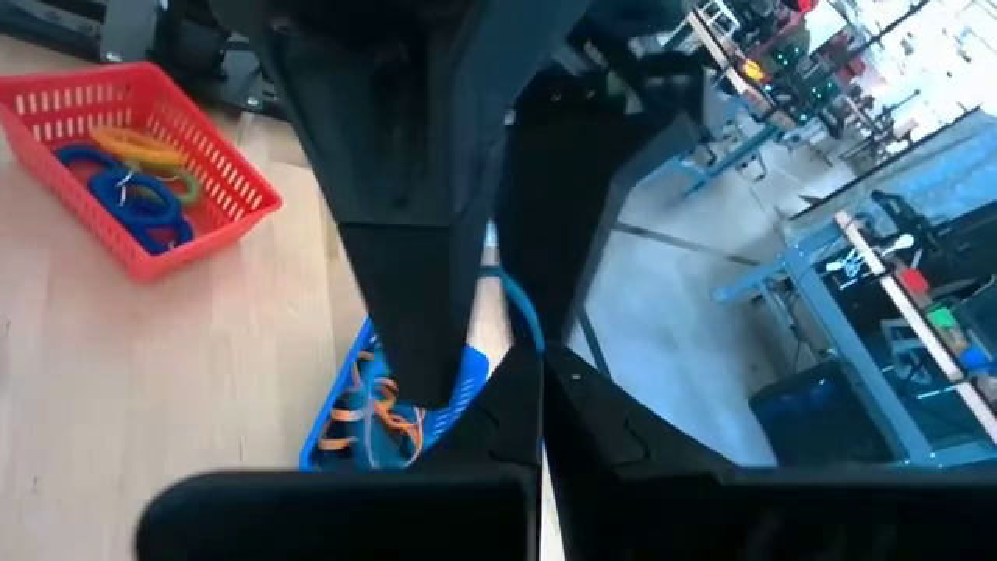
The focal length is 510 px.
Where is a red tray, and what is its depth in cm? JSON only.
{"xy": [122, 95], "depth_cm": 38.6}
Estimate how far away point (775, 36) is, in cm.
304.4
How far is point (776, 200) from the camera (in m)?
4.418
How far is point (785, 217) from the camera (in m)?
4.343
